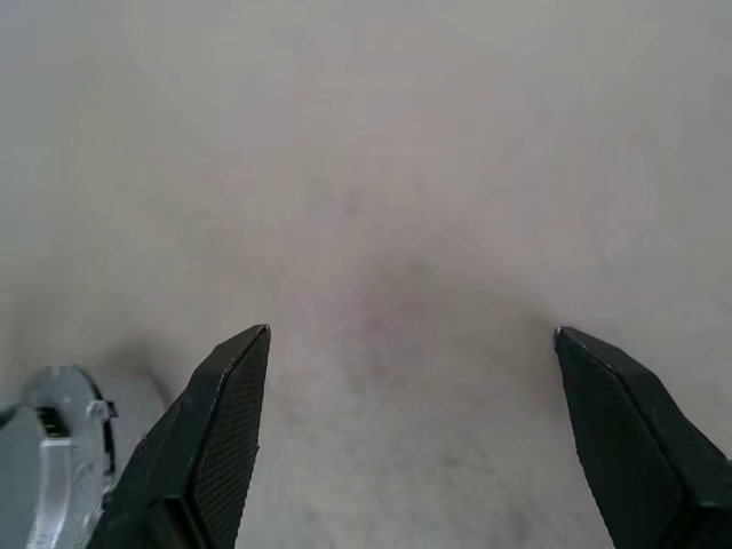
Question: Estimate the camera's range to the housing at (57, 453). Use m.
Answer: It's 0.155 m away.

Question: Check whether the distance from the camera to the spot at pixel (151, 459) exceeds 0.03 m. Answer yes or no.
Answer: yes

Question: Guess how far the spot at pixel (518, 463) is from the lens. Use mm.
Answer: Estimated at 103 mm.

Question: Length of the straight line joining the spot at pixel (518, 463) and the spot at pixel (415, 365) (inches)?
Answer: Approximately 1.3 in.

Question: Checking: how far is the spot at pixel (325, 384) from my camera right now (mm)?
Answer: Roughly 133 mm from the viewpoint.

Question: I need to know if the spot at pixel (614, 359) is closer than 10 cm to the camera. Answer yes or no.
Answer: yes

